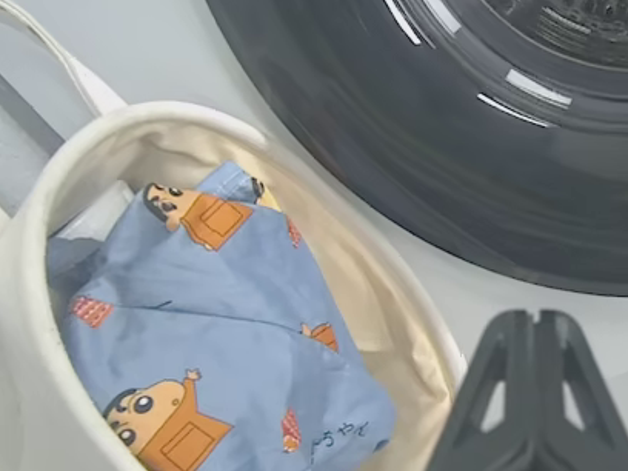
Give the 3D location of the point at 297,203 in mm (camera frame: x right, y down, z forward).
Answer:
(-10, -21, 555)

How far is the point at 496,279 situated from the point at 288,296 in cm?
17.1

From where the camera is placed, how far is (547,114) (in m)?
0.452

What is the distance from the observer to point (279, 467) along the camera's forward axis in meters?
0.422

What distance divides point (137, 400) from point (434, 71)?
0.794ft

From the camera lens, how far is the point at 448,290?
57.7cm

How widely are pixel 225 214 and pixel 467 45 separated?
0.570ft

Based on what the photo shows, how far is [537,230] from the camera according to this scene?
46.1 centimetres

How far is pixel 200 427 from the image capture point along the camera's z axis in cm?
40.3

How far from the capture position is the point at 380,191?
489mm

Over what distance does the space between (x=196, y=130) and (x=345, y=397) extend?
18.8 centimetres

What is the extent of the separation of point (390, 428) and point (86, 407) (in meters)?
0.207

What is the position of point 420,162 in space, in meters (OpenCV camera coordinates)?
(0.064, -0.045, 0.475)

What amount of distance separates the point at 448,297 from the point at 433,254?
0.136 ft

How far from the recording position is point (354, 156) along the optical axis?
48.6cm

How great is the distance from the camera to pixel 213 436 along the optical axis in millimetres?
404

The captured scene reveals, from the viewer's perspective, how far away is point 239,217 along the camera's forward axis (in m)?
0.448

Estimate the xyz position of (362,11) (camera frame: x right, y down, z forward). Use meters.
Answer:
(0.028, -0.131, 0.459)
